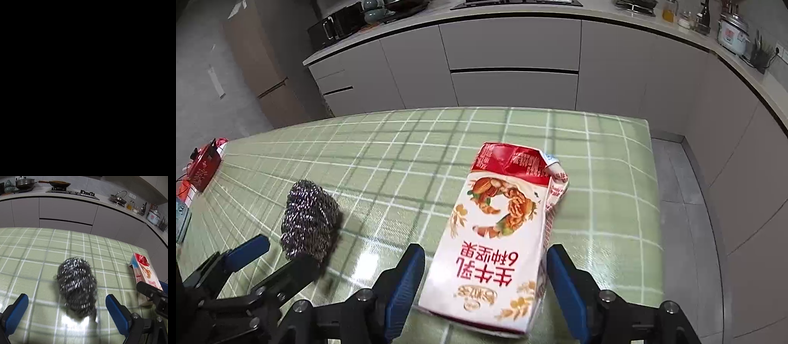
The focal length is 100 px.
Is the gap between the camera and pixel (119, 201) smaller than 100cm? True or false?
False.
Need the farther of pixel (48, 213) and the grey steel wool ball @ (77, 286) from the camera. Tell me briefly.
It's pixel (48, 213).
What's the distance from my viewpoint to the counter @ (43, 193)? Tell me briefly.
Roughly 98.1cm from the viewpoint.
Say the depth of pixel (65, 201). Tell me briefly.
The depth is 110.0cm.
